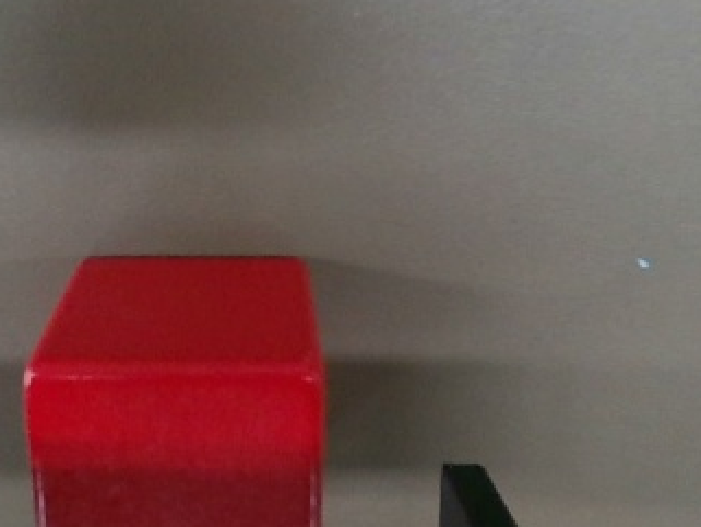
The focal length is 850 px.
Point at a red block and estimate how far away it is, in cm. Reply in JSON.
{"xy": [175, 372], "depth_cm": 13.8}
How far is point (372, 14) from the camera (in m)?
0.17
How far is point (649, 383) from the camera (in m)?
0.19
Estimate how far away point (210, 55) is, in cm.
17.0
